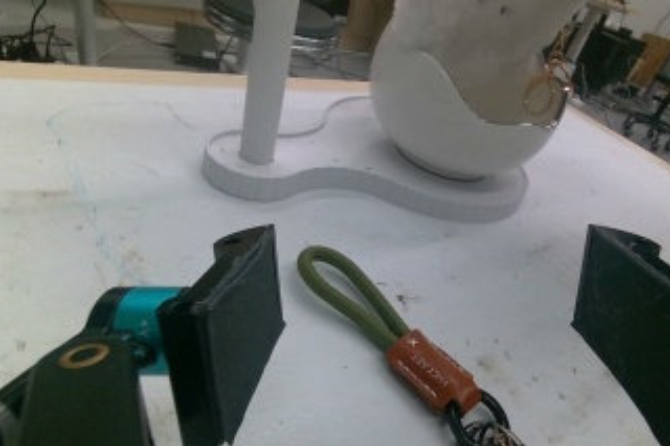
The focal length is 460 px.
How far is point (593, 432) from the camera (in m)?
0.198
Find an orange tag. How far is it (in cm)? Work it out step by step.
Position in the image: (442, 382)
Opposite edges: (400, 338), (468, 409)
Span in the image = sqrt((468 - 400)**2 + (409 - 338)**2) = 98 px
Real span ~ 3.9 cm
Distance from the camera = focal length * real span / span in the image = 460 * 3.9 / 98 = 18.3 cm
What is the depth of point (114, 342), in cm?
6.8
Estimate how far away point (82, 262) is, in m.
0.187
